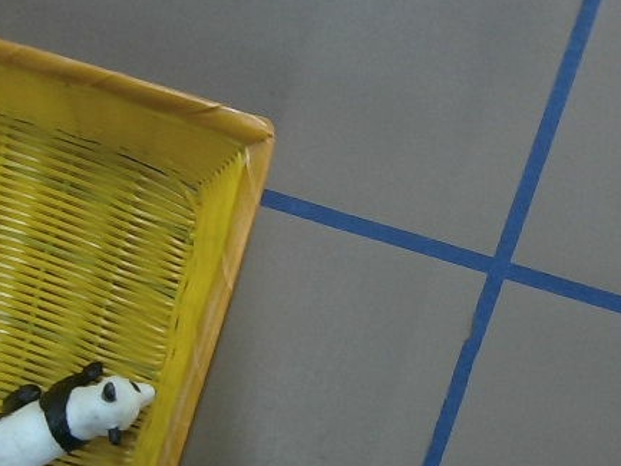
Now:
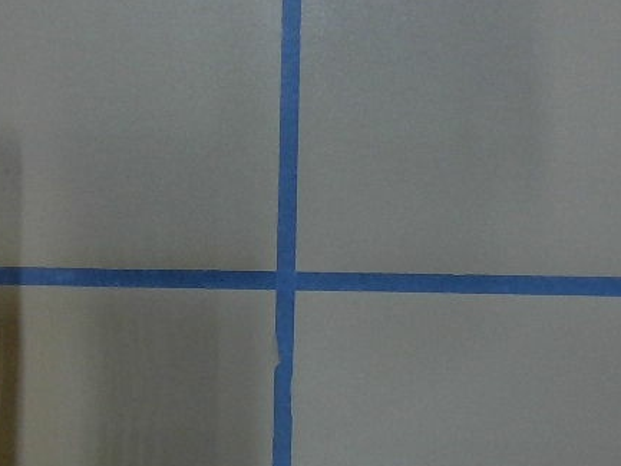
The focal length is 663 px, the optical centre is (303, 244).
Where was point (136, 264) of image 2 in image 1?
[369, 216]
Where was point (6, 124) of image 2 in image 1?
[283, 48]
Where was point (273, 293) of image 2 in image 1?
[484, 276]
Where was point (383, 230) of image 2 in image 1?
[598, 248]
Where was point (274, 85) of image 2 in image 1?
[544, 88]
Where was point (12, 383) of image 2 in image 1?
hidden
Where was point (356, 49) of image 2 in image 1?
out of view
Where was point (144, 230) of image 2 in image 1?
[385, 186]
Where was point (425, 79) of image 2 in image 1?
out of view
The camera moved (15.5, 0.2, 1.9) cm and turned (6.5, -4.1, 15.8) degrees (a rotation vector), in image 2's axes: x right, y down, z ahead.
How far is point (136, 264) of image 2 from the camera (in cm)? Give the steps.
Match in image 1: (369, 216)
Lens distortion: small
Without the rotation = (369, 216) rotated by (-6.5, 4.1, -15.8) degrees = (417, 267)
Shift in x = 417 - 136 = 281 px
Pixels from centre = 417 - 303 = 114 px
Depth = (focal length * move right - pixels from centre * move ahead) / shift = (663 * 15.5 - 114 * 1.9) / 281 = (10276.5 - 216.6) / 281 = 10059.9 / 281 = 35.8 cm
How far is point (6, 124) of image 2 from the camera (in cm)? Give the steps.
Match in image 1: (283, 48)
Lens distortion: small
Without the rotation = (283, 48) rotated by (-6.5, 4.1, -15.8) degrees = (289, 133)
Shift in x = 289 - 6 = 283 px
Pixels from centre = 289 - 303 = -14 px
Depth = (focal length * move right - pixels from centre * move ahead) / shift = (663 * 15.5 - (-14) * 1.9) / 283 = (10276.5 - (-26.6)) / 283 = 10303.1 / 283 = 36.4 cm
